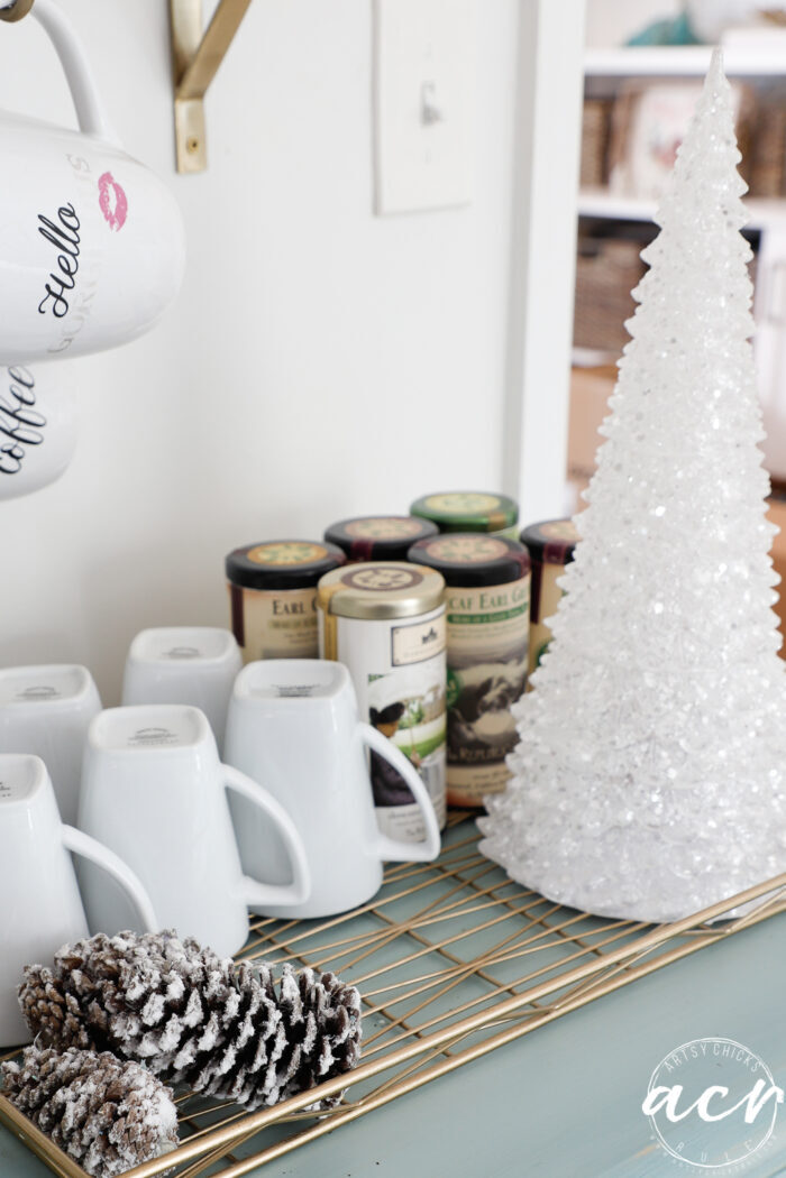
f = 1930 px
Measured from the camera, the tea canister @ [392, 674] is 1.024 m away.
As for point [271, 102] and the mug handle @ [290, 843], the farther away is point [271, 102].
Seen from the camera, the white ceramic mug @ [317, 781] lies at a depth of 0.970 m.
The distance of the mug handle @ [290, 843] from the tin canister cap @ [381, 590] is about 0.147 m.
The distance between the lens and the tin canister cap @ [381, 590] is 1.017 m.
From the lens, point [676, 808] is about 0.984 m away.
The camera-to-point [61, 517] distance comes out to 1.073 m.
